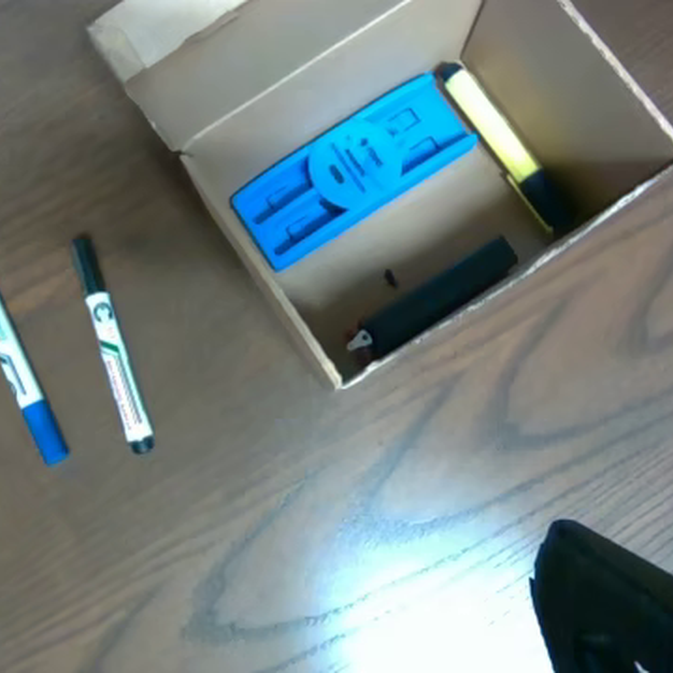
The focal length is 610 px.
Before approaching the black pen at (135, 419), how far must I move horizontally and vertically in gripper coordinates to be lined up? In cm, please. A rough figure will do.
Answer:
Left 7 centimeters; down 13 centimeters
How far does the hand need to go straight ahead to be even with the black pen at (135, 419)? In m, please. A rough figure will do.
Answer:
0.23 meters
